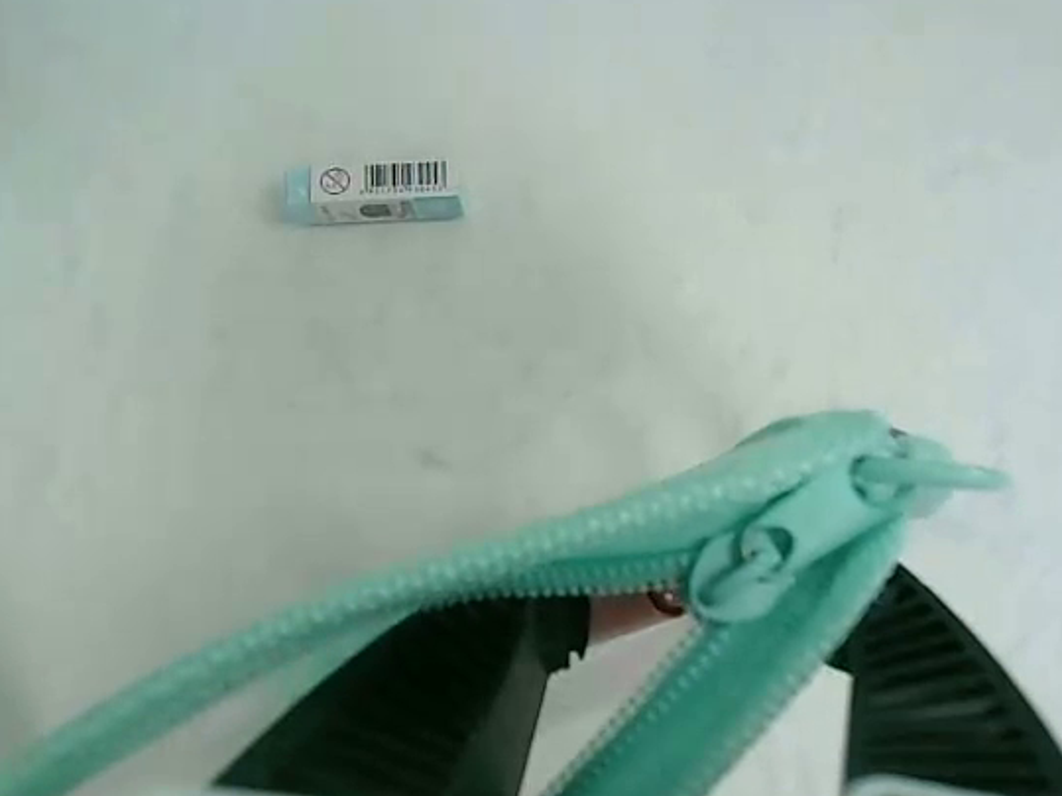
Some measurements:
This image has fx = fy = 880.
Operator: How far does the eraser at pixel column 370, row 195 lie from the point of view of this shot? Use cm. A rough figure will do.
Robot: 29 cm
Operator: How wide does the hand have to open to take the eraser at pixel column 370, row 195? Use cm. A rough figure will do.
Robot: 2 cm
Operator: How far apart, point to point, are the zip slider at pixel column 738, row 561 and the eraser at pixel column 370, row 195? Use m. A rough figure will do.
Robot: 0.23 m
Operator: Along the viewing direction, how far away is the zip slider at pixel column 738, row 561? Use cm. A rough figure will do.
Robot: 10 cm
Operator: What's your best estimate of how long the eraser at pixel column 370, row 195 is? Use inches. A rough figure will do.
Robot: 2 in
